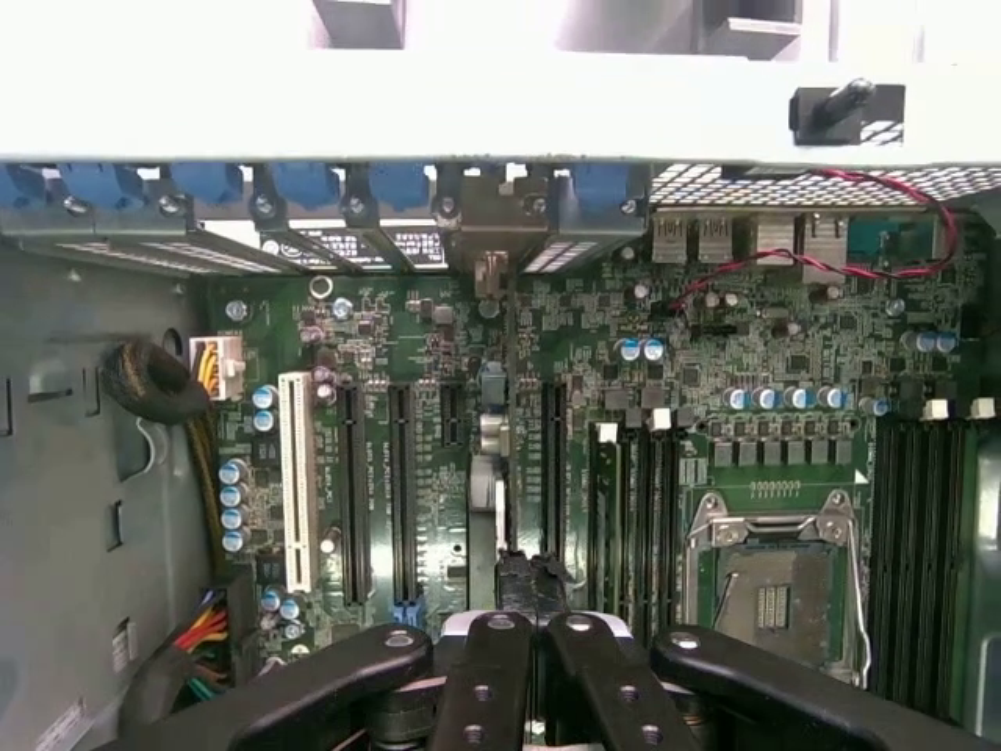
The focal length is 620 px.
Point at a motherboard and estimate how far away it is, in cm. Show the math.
Pixel: (679, 452)
Endpoints: (221, 450), (877, 463)
Size in the image = √((877 - 221)² + (463 - 450)²) = 656 px
Actual size ≈ 27.5 cm
Depth = focal length × actual size / size in the image = 620 × 27.5 / 656 = 26.0 cm
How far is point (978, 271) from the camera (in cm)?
25.8
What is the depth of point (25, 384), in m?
0.152
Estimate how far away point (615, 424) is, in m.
0.235
